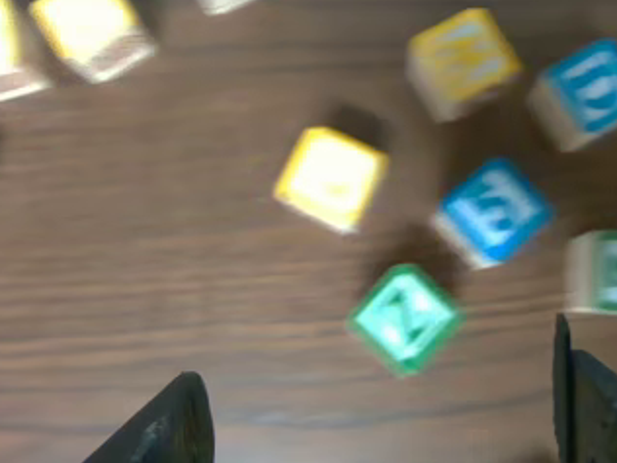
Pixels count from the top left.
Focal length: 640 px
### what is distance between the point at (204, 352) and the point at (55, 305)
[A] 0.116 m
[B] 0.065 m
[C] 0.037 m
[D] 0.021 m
[B]

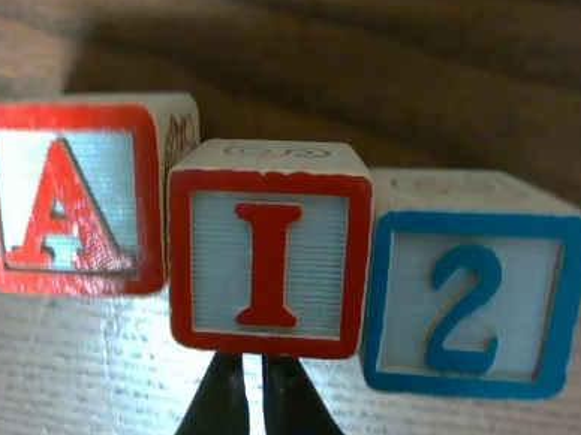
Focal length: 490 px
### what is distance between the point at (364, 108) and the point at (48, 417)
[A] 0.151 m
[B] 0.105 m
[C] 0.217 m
[B]

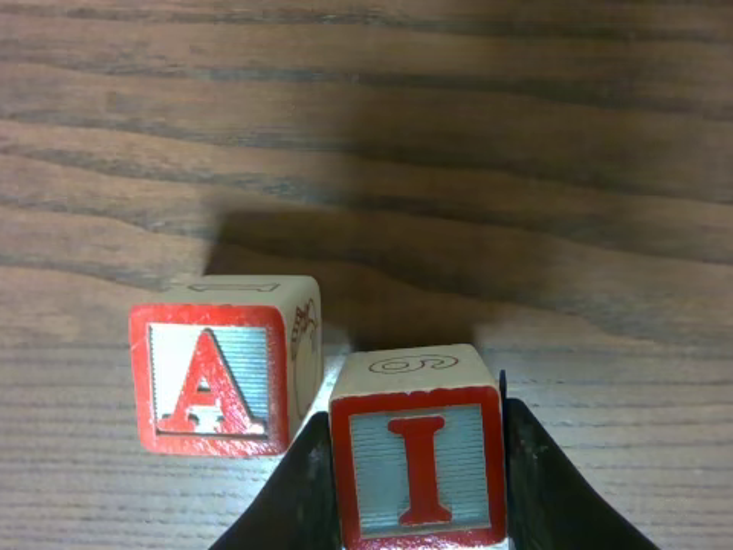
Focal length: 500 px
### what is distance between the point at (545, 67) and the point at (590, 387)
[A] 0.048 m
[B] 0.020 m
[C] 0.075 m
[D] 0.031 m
[C]

